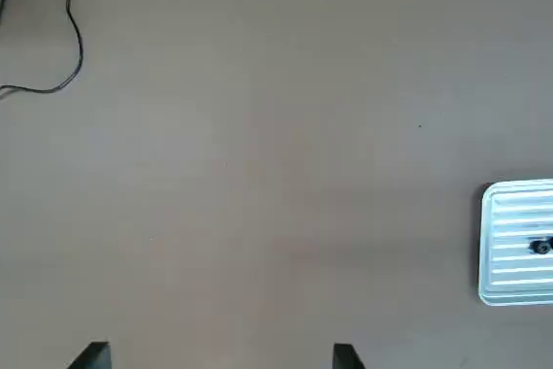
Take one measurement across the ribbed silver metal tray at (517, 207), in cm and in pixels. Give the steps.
Physical size: about 19.6 cm
Opposite edges: (515, 182), (515, 304)
Apparent size = 304 - 182 = 122 px
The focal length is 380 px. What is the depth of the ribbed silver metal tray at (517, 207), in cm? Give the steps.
Depth = focal length * physical size / apparent size = 380 * 19.6 / 122 = 61.0 cm
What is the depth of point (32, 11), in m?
0.557
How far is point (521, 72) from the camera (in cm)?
55.1
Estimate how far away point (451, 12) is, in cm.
54.0
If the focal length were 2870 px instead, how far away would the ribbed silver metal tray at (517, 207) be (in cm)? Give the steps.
Depth = focal length * physical size / apparent size = 2870 * 19.6 / 122 = 461.1 cm
